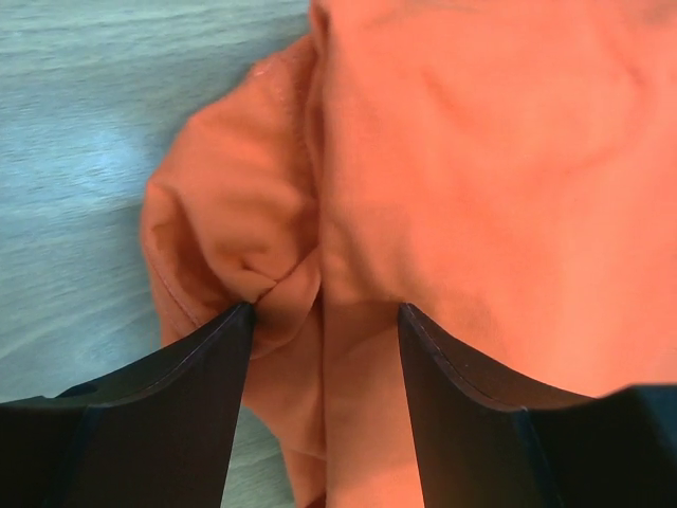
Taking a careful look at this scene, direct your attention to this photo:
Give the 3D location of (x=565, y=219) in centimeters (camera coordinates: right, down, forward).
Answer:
(9.1, -1.6, 16.8)

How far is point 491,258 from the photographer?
0.516ft

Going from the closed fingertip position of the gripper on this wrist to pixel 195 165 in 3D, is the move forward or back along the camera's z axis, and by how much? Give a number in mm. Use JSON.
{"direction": "back", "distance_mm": 22}

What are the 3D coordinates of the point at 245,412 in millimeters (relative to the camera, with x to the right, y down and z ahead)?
(-38, 62, 166)

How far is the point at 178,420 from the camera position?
0.272ft

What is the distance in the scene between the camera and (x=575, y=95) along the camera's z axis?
0.524 ft

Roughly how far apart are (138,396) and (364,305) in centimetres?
8.7

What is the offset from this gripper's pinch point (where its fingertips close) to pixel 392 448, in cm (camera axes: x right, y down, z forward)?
(2.6, 5.2, 0.5)

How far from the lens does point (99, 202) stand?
13.0 centimetres

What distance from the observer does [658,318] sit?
198 millimetres

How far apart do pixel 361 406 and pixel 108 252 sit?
4.00 inches

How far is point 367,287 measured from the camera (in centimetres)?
14.3

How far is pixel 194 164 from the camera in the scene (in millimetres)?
127

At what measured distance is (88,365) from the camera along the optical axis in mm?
142

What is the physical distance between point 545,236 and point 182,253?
0.137m

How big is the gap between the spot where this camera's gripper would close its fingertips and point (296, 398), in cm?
3.4

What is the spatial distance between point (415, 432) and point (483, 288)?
0.064 m

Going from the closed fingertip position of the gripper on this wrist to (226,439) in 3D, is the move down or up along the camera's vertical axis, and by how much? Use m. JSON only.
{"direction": "down", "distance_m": 0.032}

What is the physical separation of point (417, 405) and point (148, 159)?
0.111 metres

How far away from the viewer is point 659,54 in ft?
0.549

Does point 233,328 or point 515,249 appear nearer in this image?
point 233,328

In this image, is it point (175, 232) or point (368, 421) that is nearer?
point (175, 232)

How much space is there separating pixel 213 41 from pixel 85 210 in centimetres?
6.7

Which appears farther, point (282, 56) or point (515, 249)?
point (515, 249)

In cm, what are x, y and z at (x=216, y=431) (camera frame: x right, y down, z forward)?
(-3.2, 4.5, 10.7)
